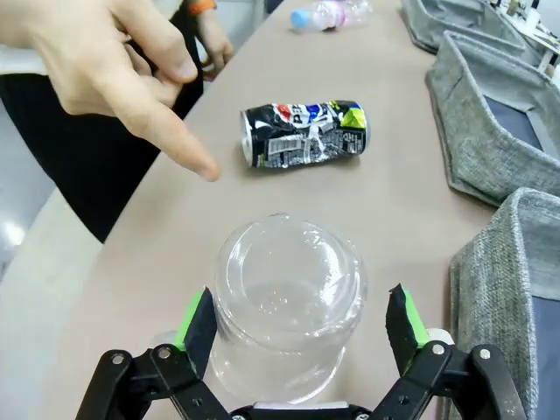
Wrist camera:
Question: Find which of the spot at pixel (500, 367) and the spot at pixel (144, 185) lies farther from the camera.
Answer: The spot at pixel (144, 185)

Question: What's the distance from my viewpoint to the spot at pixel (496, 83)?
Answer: 40.6 centimetres

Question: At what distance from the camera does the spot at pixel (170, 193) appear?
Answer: 26.5 centimetres

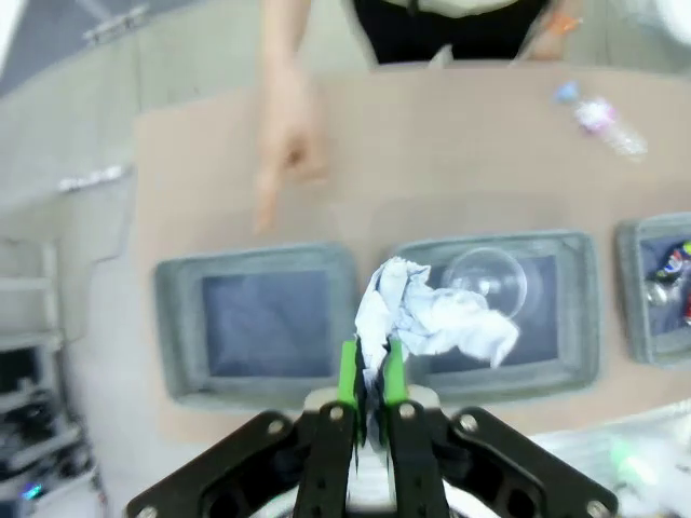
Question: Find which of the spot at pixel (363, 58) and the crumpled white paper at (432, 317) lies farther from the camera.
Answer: The spot at pixel (363, 58)

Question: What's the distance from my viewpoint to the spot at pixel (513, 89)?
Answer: 54.6 centimetres

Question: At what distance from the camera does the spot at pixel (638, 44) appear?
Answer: 129.1 centimetres

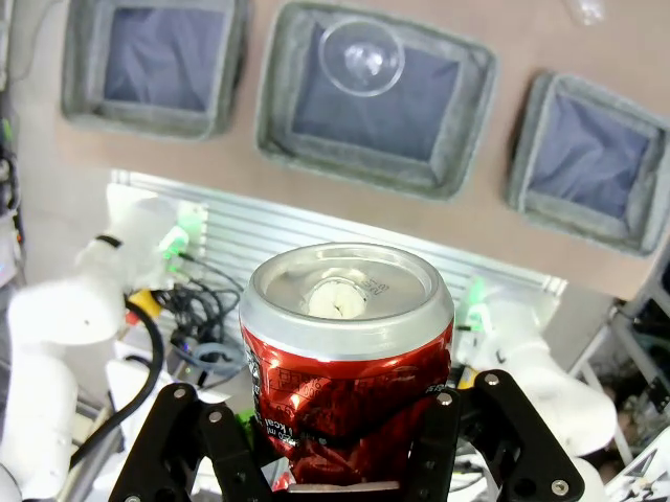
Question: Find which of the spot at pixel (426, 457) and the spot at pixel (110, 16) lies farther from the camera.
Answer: The spot at pixel (110, 16)

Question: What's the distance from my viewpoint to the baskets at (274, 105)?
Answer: 51.0 centimetres

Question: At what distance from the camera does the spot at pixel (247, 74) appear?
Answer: 50.8 centimetres

